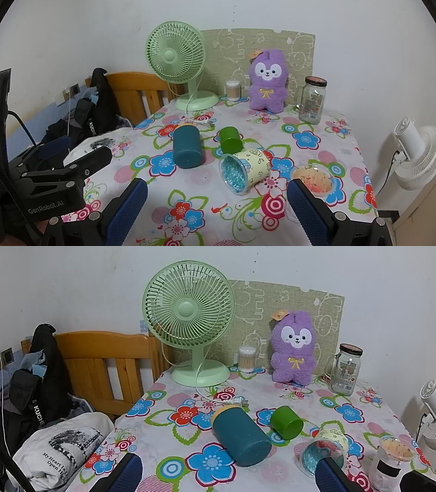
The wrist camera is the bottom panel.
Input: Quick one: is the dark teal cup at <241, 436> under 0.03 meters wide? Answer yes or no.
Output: no
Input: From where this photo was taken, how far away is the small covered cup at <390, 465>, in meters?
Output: It's 0.235 meters away.
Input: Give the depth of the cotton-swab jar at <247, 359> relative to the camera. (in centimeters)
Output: That's 64.1 centimeters.
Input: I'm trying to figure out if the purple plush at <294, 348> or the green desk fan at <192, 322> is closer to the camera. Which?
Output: Pretty sure it's the green desk fan.
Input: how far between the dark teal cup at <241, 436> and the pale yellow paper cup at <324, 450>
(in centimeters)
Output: I'd say 13.6 centimeters.
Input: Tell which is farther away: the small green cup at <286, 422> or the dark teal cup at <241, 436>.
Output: The small green cup is deeper.
